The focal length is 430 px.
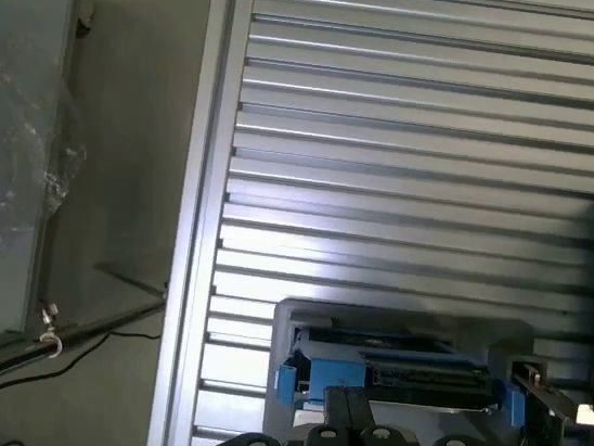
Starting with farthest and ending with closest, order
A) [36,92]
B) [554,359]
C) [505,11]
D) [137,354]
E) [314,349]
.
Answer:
1. [137,354]
2. [36,92]
3. [505,11]
4. [554,359]
5. [314,349]

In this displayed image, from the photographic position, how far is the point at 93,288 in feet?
4.11

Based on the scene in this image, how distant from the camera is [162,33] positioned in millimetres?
1311

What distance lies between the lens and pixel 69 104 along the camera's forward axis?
45.58 inches

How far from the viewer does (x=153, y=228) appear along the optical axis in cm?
125.5

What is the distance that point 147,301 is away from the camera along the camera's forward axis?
1234 mm

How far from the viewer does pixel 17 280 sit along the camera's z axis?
1.12 metres

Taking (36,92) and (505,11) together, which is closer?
(505,11)

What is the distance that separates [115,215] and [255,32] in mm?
1027

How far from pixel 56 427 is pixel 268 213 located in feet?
4.02

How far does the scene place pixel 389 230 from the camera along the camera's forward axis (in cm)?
35.7

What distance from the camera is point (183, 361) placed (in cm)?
36.5

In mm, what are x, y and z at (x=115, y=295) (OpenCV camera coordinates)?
(-526, 212, 1246)

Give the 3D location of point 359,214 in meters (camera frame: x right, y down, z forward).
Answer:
(0.053, -0.007, 0.360)

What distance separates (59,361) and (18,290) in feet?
0.84

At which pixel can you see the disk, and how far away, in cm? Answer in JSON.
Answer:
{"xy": [392, 369], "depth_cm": 20.2}

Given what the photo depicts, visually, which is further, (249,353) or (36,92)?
(36,92)

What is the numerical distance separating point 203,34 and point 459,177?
115.8 cm
